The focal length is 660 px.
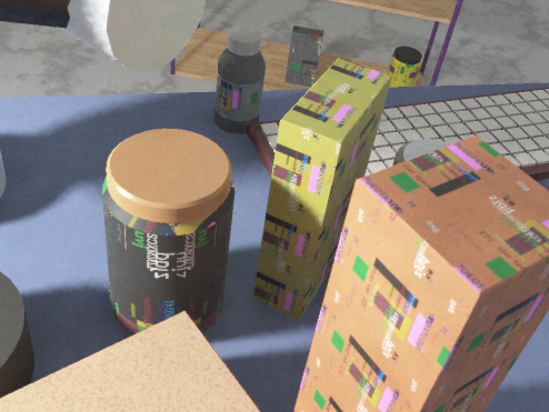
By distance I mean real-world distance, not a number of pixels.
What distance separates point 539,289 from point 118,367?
9.01 inches

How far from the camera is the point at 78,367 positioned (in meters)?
0.36

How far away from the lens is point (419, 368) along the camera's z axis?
0.26 m

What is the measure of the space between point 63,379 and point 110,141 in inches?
11.45

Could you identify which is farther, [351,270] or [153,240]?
[153,240]

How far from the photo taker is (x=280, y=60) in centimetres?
198.9

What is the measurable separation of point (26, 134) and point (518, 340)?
1.540ft

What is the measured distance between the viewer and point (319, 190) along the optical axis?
395 mm

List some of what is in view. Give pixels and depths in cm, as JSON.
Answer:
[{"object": "jar", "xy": [167, 228], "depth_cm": 37.2}, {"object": "bottle", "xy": [239, 81], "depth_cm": 59.4}, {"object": "box", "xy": [429, 307], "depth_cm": 24.2}]

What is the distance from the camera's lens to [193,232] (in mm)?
377

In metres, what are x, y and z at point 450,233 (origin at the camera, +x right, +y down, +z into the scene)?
(0.064, 0.010, 0.238)

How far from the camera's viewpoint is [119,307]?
1.428 ft

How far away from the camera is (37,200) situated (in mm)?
536

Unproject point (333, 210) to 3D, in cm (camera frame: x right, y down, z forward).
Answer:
(3.9, 0.3, 42.8)

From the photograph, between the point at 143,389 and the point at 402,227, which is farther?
the point at 143,389

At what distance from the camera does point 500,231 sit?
9.54 inches

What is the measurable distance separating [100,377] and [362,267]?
0.574 feet
